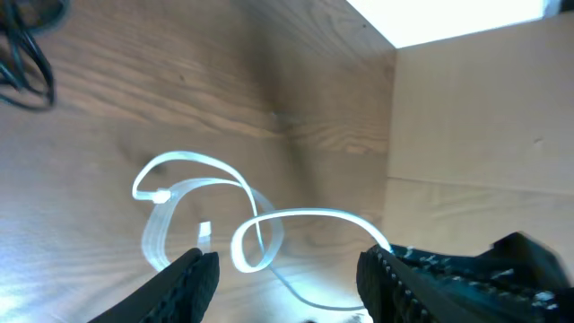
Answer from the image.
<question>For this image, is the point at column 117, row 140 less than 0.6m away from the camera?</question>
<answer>yep</answer>
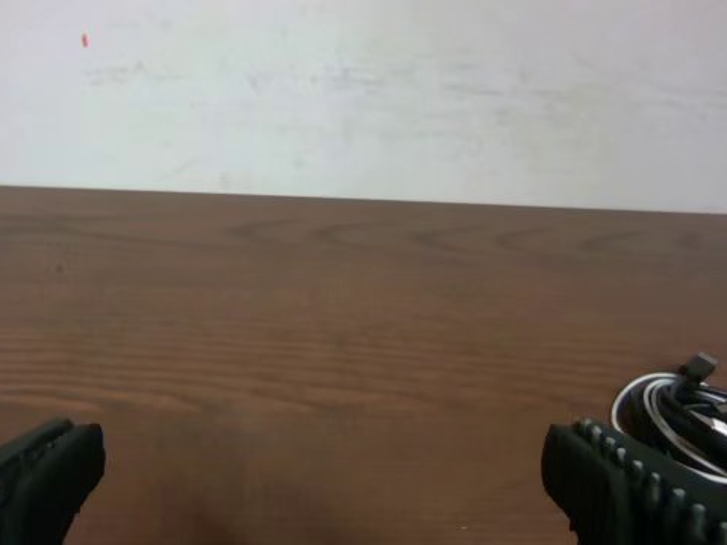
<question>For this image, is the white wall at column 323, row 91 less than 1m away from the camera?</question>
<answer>yep</answer>
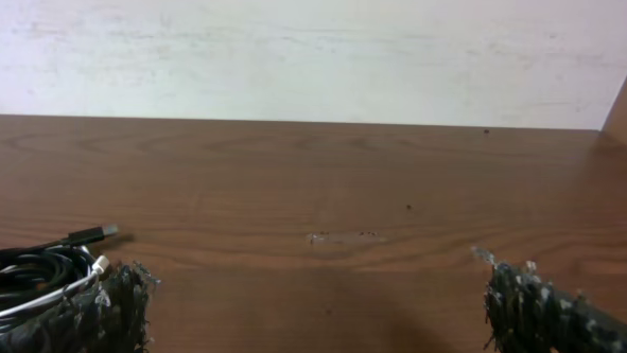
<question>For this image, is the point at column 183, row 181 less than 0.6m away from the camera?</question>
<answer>yep</answer>
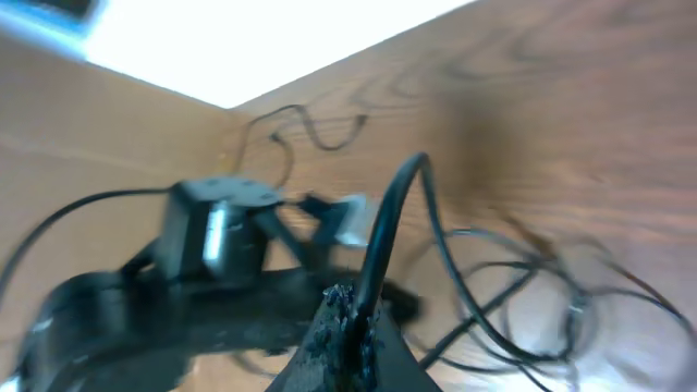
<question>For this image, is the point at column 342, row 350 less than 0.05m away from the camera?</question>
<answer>nope</answer>
